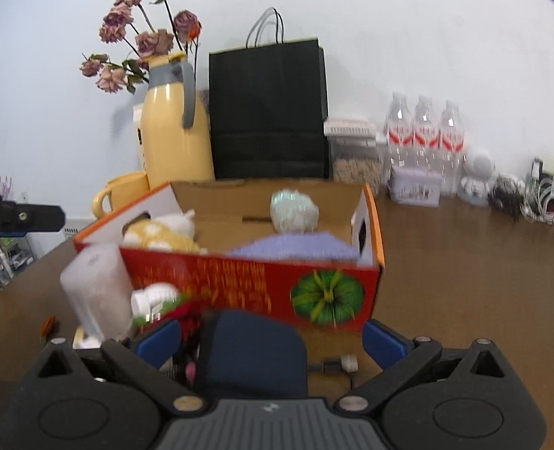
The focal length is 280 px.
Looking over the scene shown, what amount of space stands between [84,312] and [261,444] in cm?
21.1

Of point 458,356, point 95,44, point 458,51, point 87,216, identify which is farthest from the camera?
point 87,216

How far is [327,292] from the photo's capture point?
0.683 feet

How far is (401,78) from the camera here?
54.0 centimetres

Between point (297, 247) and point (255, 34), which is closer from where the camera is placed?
point (297, 247)

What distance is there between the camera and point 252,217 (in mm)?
454

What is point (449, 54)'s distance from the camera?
475 millimetres

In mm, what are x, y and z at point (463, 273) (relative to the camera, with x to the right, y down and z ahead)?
(234, 54, 293)

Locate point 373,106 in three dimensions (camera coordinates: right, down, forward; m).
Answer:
(0.223, -0.281, 0.588)

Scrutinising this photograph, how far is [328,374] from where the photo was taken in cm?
18.5

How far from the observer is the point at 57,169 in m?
0.950

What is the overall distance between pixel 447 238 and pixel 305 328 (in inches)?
11.39

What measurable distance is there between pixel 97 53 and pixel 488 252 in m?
1.185

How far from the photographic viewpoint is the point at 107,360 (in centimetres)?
6.9

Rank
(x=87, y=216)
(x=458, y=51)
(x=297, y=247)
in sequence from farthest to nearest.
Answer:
(x=87, y=216) > (x=458, y=51) > (x=297, y=247)

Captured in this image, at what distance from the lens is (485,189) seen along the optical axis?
1.741ft

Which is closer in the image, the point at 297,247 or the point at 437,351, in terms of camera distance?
the point at 437,351

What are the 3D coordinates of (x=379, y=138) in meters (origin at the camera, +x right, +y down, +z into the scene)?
(0.190, -0.165, 0.484)

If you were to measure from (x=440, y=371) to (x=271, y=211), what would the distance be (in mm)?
332

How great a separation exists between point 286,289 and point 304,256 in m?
0.095

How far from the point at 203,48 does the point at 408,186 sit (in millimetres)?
606

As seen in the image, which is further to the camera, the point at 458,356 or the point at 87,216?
the point at 87,216

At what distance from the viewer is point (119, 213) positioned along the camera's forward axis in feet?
1.128
